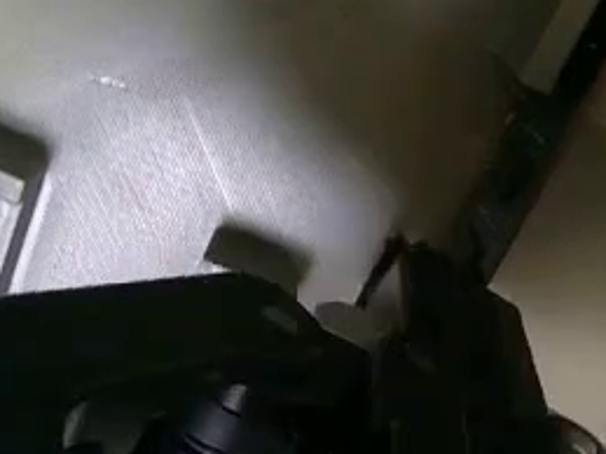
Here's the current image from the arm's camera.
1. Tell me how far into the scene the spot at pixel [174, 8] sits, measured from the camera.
Around 6.0 inches
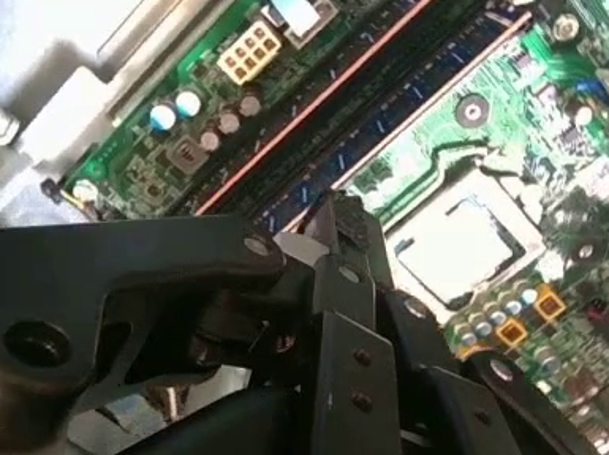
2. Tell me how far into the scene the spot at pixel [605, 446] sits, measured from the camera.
Around 10.7 inches
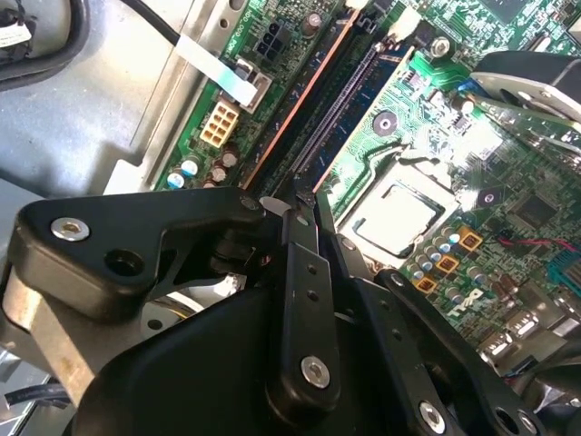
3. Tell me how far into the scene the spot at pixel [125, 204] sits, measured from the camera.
Around 3.4 inches
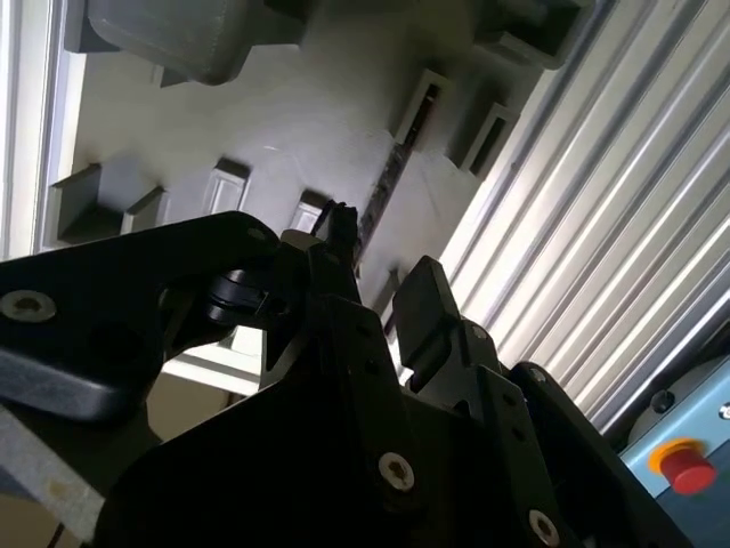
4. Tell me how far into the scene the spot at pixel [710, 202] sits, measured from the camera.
Around 10.6 inches
